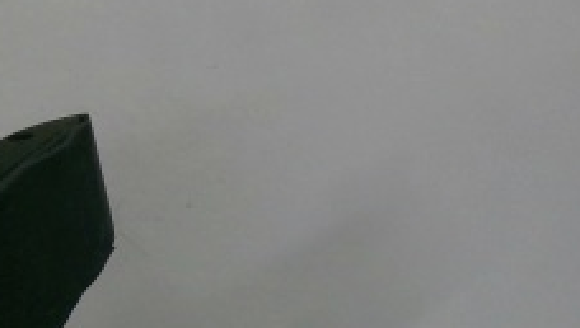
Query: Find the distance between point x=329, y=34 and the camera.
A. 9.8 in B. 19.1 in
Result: A
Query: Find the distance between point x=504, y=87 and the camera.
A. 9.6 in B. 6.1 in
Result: A
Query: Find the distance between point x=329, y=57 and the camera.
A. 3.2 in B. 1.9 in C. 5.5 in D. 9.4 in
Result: D
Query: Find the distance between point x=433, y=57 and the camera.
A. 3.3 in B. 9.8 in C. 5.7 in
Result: B
